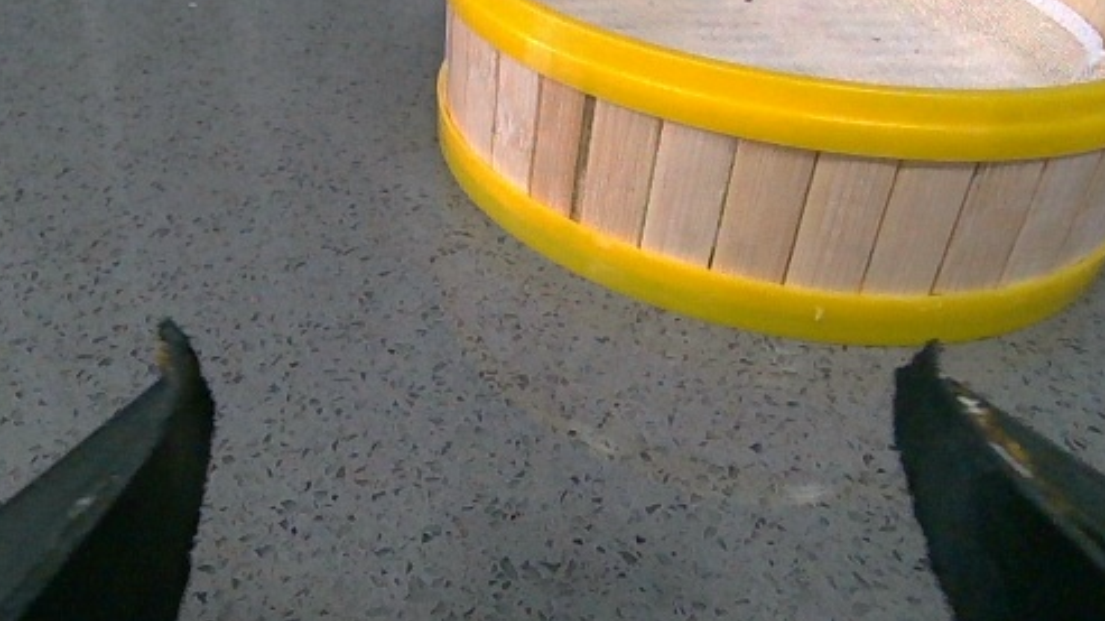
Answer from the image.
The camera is 5.6 inches above the tabletop.
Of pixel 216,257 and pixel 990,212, pixel 990,212 is higher.
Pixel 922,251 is 1.1 inches above the tabletop.
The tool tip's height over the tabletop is 2.8 inches.
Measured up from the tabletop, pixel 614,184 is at 1.2 inches.
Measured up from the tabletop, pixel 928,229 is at 1.3 inches.
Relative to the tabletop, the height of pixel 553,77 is 2.1 inches.
